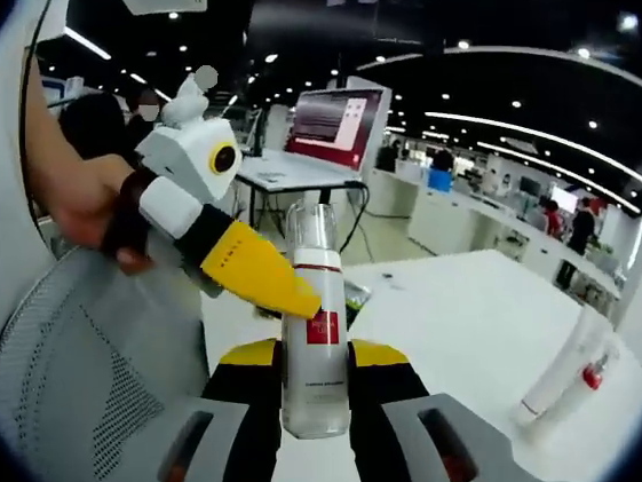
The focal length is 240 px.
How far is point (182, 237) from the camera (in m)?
0.096
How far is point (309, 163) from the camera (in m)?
0.648
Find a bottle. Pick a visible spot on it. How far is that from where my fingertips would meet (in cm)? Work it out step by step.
Where the fingertips would meet: pixel (334, 334), depth ≈ 12.8 cm
Bottle: pixel (316, 412), depth ≈ 8.1 cm
Forward = object depth − fingertip depth = 8.1 − 12.8 = -4.7 cm
Right of the fingertips ≈ -1.1 cm
Down from the fingertips ≈ 1.9 cm
Distance = √(forward² + right² + down²) = √((-4.7)² + (-1.1)² + 1.9²) = 5.2 cm
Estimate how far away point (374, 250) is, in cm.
253.6
